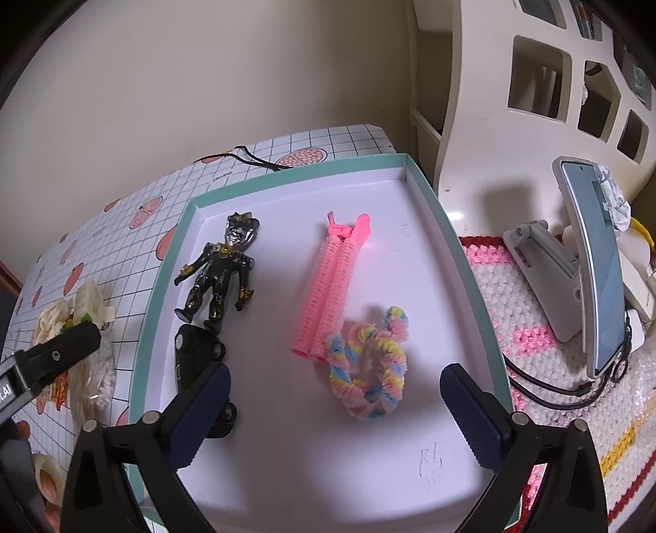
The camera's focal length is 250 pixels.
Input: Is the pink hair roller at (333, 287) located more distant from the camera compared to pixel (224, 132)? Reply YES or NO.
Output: NO.
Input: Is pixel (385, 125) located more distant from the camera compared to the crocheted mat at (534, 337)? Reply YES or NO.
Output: YES.
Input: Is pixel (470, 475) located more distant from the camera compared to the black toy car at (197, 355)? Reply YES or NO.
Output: NO.
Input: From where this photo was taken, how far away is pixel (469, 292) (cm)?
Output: 13.8 cm.
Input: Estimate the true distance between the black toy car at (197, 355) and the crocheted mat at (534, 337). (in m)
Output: 0.241 m.
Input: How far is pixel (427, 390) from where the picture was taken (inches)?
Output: 5.0 in.
